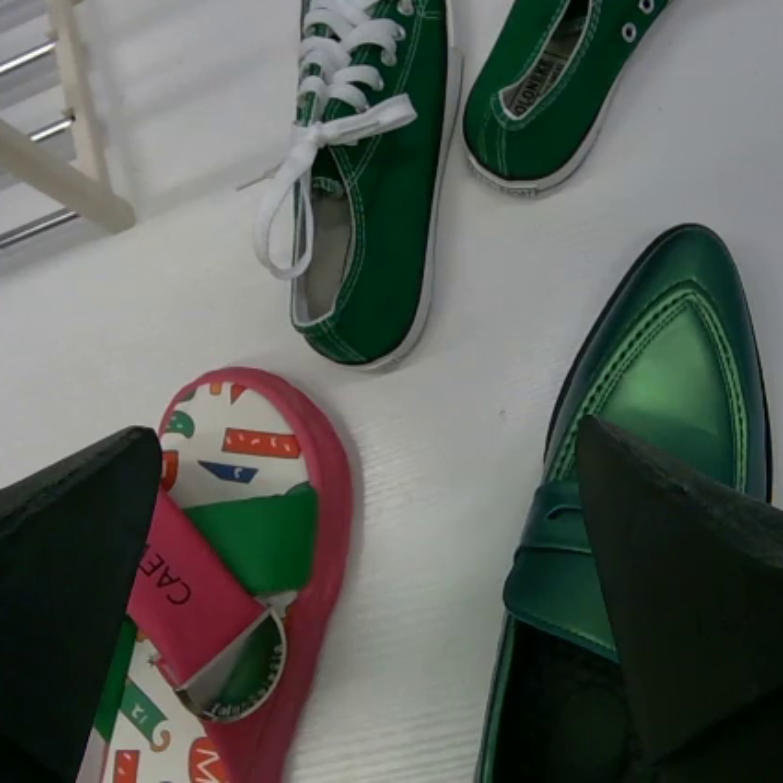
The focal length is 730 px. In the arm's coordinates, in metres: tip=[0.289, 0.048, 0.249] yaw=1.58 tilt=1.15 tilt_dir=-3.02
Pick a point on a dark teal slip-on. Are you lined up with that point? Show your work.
Dark teal slip-on: pixel (667, 363)
Where the gripper would land if lowered straight down: (493, 500)
Error right in the picture ~ 0.081 m
Error up in the picture ~ 0.051 m
Picture right, in the arm's axes = (cos(yaw), sin(yaw)) = (cos(1.58), sin(1.58)) = (-0.009, 1.000)
Picture up, in the arm's axes = (-sin(yaw), cos(yaw)) = (-1.000, -0.009)
Move = error right * picture right + error up * picture up = 0.081 * (-0.009, 1.000) + 0.051 * (-1.000, -0.009) = (-0.052, 0.081) m
Target = tip + move = (0.289, 0.048) + (-0.052, 0.081) = (0.237, 0.129) m
Distance to move = sqrt((-0.052)**2 + 0.081**2) = 0.096 m
Lined up (within 0.02 m)? 0.096 >= 0.02, so no
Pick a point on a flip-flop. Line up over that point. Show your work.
Flip-flop: pixel (242, 570)
Where the gripper would land if lowered straight down: (493, 500)
Error right in the picture ~ -0.104 m
Error up in the picture ~ -0.032 m
Picture right, in the arm's axes = (cos(yaw), sin(yaw)) = (cos(1.58), sin(1.58)) = (-0.009, 1.000)
Picture up, in the arm's axes = (-sin(yaw), cos(yaw)) = (-1.000, -0.009)
Move = error right * picture right + error up * picture up = -0.104 * (-0.009, 1.000) + (-0.032) * (-1.000, -0.009) = (0.033, -0.104) m
Target = tip + move = (0.289, 0.048) + (0.033, -0.104) = (0.322, -0.056) m
Distance to move = sqrt(0.033**2 + (-0.104)**2) = 0.109 m
Lined up to begin with (within 0.02 m)? 0.109 >= 0.02, so no
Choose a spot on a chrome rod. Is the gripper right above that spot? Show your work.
Chrome rod: pixel (48, 222)
Where the gripper would land if lowered straight down: (493, 500)
Error right in the picture ~ -0.254 m
Error up in the picture ~ 0.166 m
Picture right, in the arm's axes = (cos(yaw), sin(yaw)) = (cos(1.58), sin(1.58)) = (-0.009, 1.000)
Picture up, in the arm's axes = (-sin(yaw), cos(yaw)) = (-1.000, -0.009)
Move = error right * picture right + error up * picture up = -0.254 * (-0.009, 1.000) + 0.166 * (-1.000, -0.009) = (-0.164, -0.255) m
Target = tip + move = (0.289, 0.048) + (-0.164, -0.255) = (0.125, -0.207) m
Distance to move = sqrt((-0.164)**2 + (-0.255)**2) = 0.303 m
Lined up (within 0.02 m)? 0.303 >= 0.02, so no
